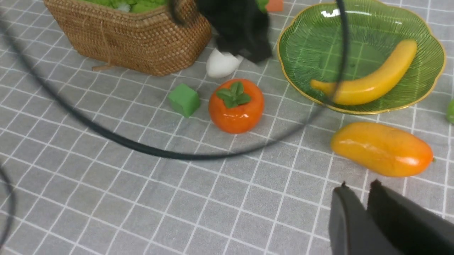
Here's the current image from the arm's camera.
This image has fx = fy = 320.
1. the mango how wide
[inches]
2.4 in
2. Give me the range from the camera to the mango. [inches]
15.8 in
